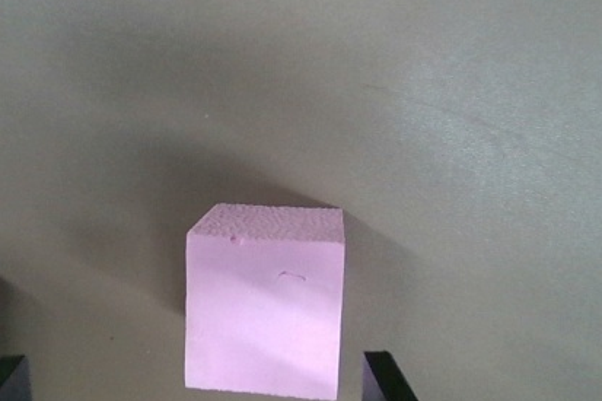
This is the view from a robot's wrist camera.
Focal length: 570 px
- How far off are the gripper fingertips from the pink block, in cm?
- about 5.8 cm
